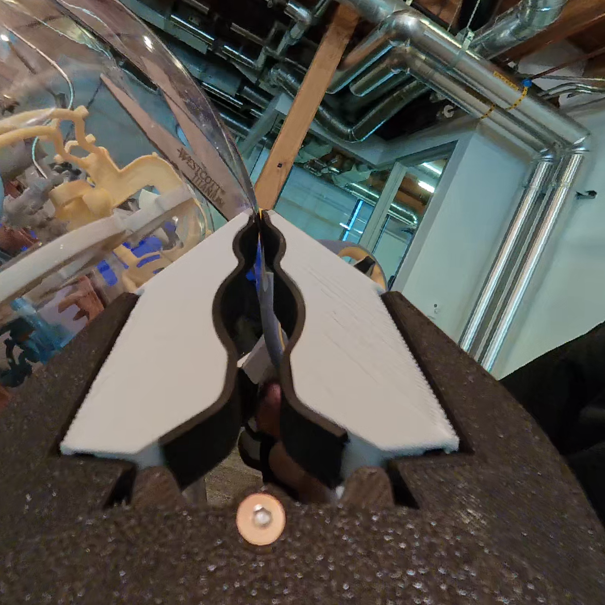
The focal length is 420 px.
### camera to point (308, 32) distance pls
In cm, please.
360.3cm, roughly.

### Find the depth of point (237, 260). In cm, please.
Somewhere near 10.4cm.

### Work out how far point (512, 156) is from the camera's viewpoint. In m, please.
Around 3.330m.

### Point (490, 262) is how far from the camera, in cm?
About 339.4cm.

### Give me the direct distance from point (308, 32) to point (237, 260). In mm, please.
It comes to 4329mm.

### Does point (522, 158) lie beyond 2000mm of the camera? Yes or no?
Yes.

